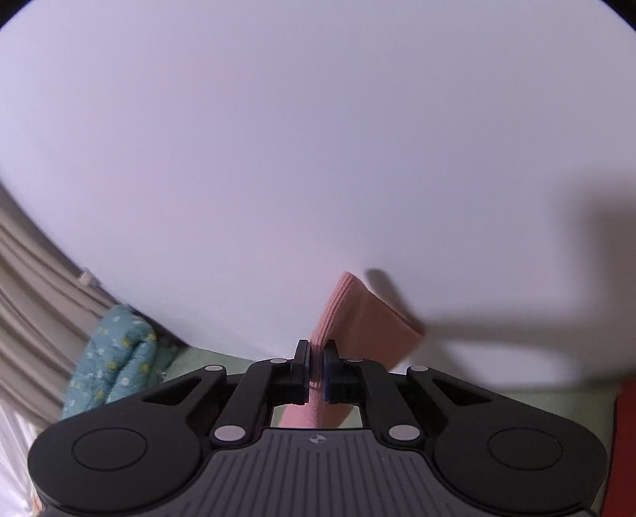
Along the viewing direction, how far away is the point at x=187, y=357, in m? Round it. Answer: 0.91 m
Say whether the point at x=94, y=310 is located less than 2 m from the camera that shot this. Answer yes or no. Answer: Yes
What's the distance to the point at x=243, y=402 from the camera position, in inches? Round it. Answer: 3 in
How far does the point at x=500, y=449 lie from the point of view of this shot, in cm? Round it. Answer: 5 cm
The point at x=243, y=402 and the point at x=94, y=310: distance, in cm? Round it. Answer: 160 cm
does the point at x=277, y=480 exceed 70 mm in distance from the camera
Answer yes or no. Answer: No
